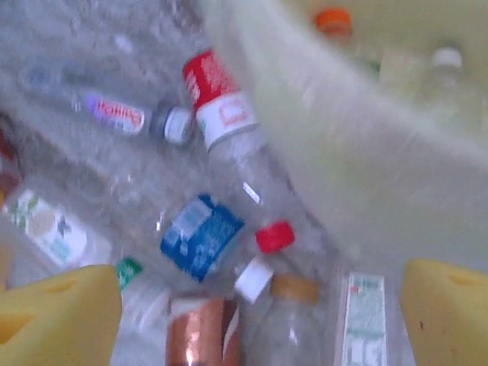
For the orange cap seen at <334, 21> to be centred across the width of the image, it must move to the left.
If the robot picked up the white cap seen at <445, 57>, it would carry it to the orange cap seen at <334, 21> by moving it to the left in the frame.
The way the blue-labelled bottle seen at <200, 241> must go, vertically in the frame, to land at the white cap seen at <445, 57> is up.
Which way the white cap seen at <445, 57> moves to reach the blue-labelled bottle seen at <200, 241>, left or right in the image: left.
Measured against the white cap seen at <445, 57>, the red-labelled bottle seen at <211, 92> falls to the left in the image.
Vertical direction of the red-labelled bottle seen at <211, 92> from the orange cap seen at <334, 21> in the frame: down
